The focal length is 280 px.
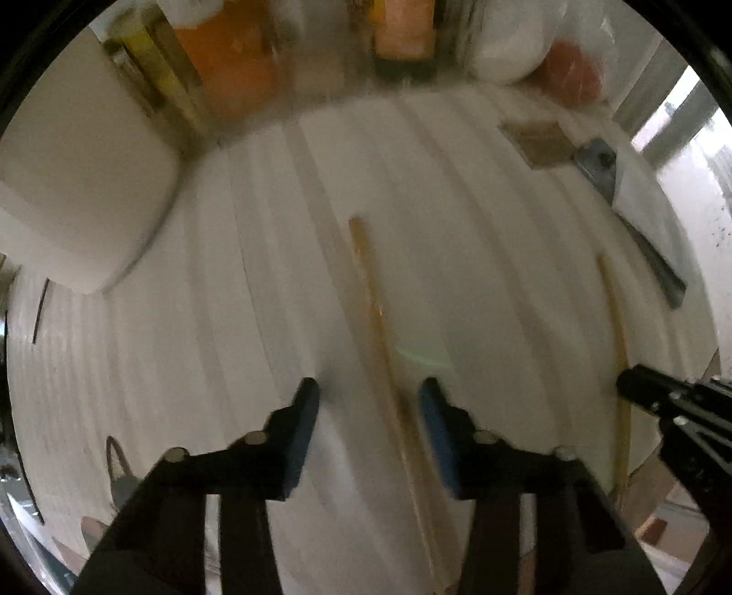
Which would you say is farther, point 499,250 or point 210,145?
point 210,145

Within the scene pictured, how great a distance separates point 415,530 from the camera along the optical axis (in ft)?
0.384

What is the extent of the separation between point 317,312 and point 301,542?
134 mm

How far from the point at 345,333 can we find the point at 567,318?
0.134 meters

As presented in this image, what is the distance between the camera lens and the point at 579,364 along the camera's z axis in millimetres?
134

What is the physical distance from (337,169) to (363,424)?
0.499 ft

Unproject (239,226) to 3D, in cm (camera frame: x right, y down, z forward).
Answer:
(-8.2, -5.2, 15.8)

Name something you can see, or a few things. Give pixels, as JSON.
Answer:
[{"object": "white box", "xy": [77, 182]}]

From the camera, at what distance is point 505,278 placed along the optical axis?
0.148 metres

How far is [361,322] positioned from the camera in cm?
14.3

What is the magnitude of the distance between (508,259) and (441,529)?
159 millimetres

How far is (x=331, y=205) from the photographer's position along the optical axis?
0.159 metres

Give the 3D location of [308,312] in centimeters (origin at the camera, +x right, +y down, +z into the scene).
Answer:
(-3.2, 0.2, 14.5)

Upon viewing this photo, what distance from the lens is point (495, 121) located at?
0.176m

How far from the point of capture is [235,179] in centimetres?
16.7

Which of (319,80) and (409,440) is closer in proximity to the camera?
(409,440)

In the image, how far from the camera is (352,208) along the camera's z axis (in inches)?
6.24

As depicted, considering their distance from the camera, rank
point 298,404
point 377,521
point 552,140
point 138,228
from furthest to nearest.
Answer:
point 552,140 > point 138,228 > point 377,521 > point 298,404
